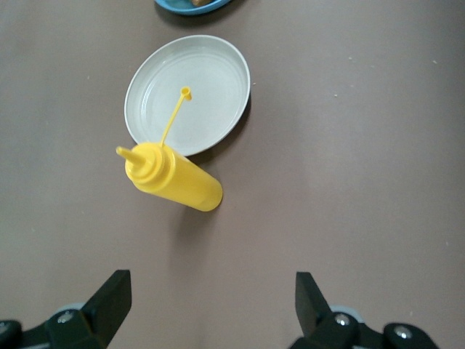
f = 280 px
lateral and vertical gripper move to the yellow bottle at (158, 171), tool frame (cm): left by 5.3; up by 5.4
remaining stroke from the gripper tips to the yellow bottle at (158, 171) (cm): 8.6
